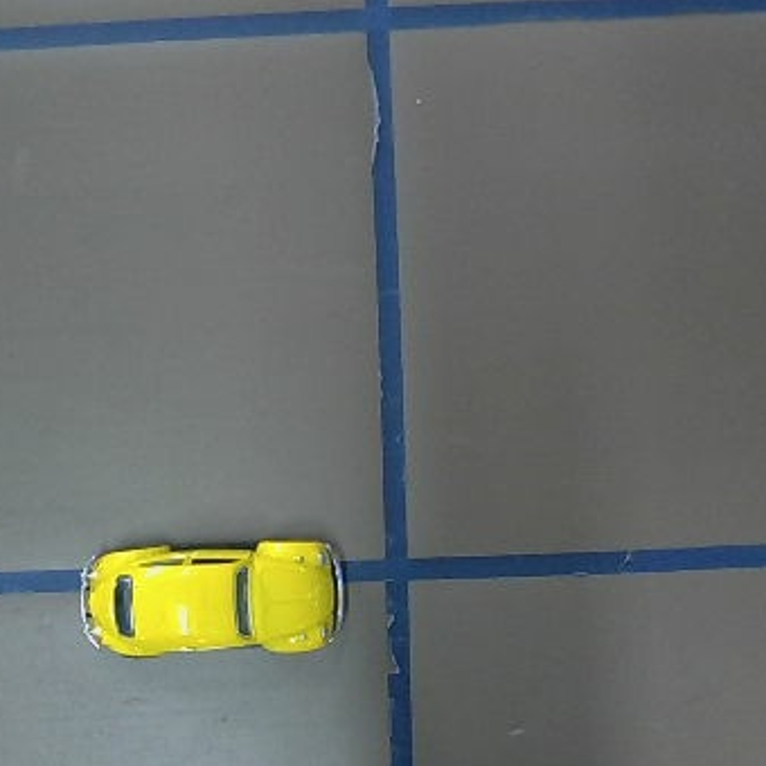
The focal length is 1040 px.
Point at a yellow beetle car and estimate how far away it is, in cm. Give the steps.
Position in the image: (152, 600)
Endpoints: (82, 600), (343, 596)
Apparent size = √((343 − 82)² + (600 − 596)²) = 261 px
Real size ≈ 11.4 cm
Depth = focal length × real size ÷ apparent size = 1040 × 11.4 ÷ 261 = 45.4 cm
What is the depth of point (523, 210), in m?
0.455
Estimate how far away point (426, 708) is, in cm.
46.7
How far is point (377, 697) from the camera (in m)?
0.468
